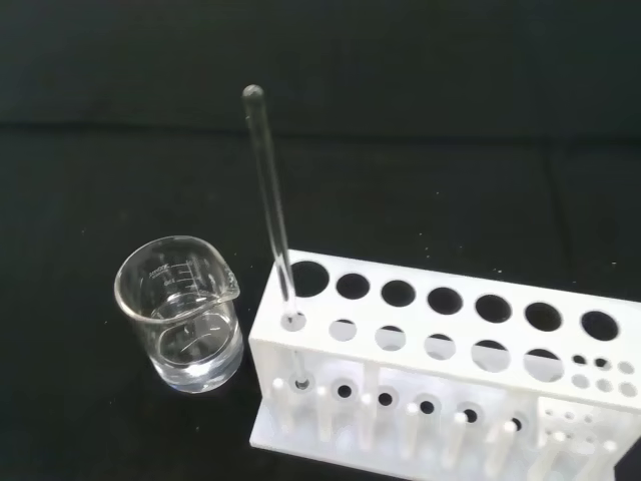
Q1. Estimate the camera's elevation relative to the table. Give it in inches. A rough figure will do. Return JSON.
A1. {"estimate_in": 16}

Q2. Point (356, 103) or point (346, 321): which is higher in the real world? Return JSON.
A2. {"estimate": "point (346, 321)"}

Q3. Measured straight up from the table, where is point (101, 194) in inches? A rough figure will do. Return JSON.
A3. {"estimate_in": 0}

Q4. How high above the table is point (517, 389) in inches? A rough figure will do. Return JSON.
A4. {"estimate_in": 3}

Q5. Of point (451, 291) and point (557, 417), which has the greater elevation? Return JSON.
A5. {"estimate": "point (451, 291)"}

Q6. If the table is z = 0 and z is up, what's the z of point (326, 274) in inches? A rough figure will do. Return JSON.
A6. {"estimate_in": 3}

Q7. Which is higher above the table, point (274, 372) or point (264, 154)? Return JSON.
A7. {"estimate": "point (264, 154)"}

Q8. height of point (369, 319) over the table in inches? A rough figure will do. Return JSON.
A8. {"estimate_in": 3}

